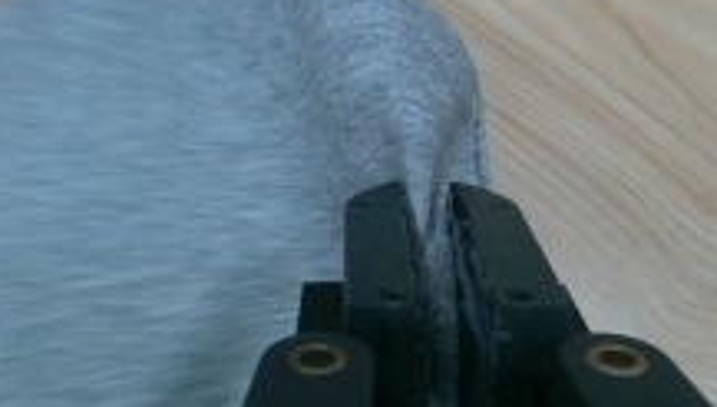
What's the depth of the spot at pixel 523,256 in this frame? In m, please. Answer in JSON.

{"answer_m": 0.088}

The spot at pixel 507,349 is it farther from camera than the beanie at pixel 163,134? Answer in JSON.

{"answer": false}

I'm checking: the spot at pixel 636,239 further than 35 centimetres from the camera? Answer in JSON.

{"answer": false}

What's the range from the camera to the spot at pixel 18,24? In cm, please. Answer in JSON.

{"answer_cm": 16.1}

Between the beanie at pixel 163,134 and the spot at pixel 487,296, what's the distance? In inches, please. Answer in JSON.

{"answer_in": 3.6}

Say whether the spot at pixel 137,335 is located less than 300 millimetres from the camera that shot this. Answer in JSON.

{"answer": true}

